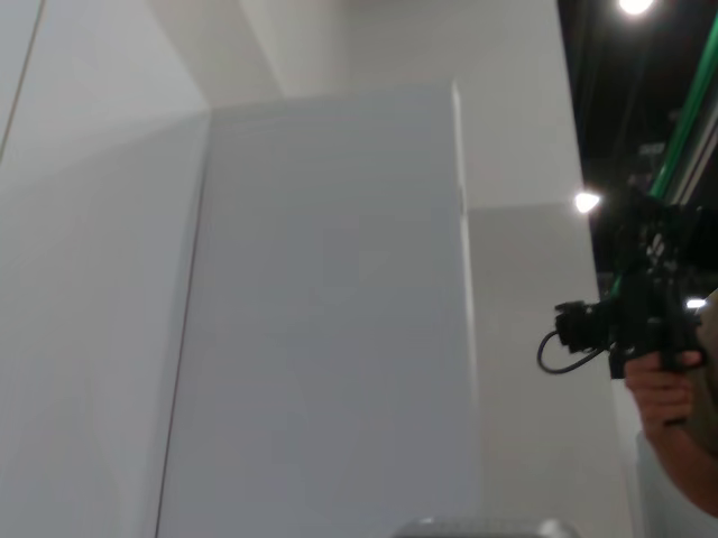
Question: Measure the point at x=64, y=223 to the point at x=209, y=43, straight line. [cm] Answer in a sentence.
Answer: Measured in 3D, the distance from the point at x=64, y=223 to the point at x=209, y=43 is 62.3 centimetres.

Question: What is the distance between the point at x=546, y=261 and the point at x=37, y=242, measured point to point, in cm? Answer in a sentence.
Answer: As the crow flies, the point at x=546, y=261 to the point at x=37, y=242 is 165.2 centimetres.

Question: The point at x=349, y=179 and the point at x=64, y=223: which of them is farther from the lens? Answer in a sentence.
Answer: Between the point at x=349, y=179 and the point at x=64, y=223, the one lying at greater depth is the point at x=349, y=179.

